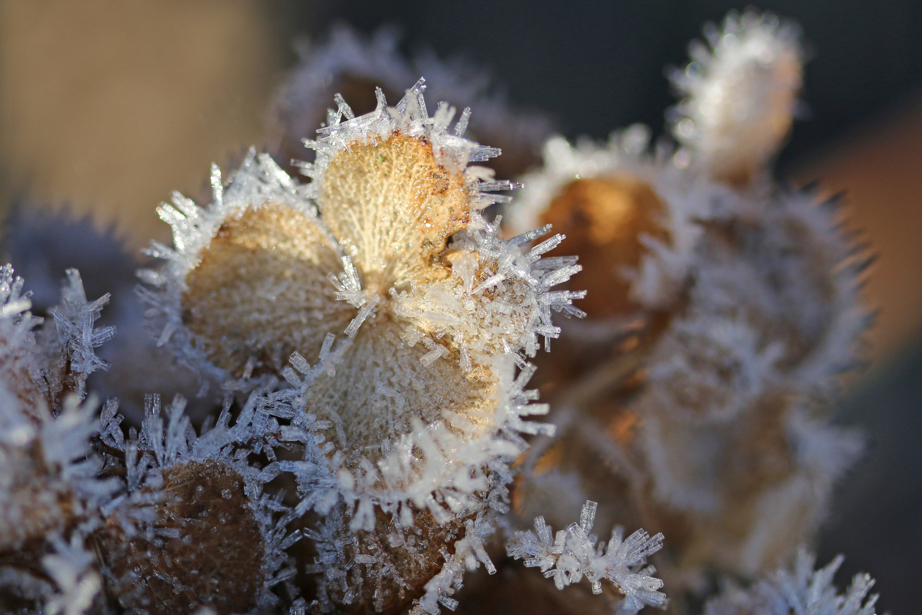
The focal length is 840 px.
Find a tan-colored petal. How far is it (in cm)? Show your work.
Position in the image: (264, 290)
Edge pixels: (209, 359), (316, 224)
Size in pixels = sqrt((316 - 209)**2 + (359 - 224)**2) = 172 px
Actual size ~ 1.1 cm
Depth = focal length * actual size / size in pixels = 840 * 1.1 / 172 = 5.4 cm
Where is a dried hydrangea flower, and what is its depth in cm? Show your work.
Position in the image: (699, 351)
Edge pixels: (727, 567), (731, 23)
Size in pixels = sqrt((731 - 727)**2 + (567 - 23)**2) = 544 px
Actual size ~ 5.1 cm
Depth = focal length * actual size / size in pixels = 840 * 5.1 / 544 = 7.9 cm
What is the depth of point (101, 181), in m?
0.080
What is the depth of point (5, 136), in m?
0.086
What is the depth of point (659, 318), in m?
0.076
